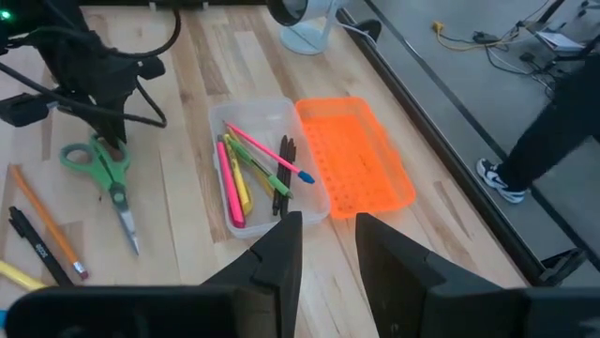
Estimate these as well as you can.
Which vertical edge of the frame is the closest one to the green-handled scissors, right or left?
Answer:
Left
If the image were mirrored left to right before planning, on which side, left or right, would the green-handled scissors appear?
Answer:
Right
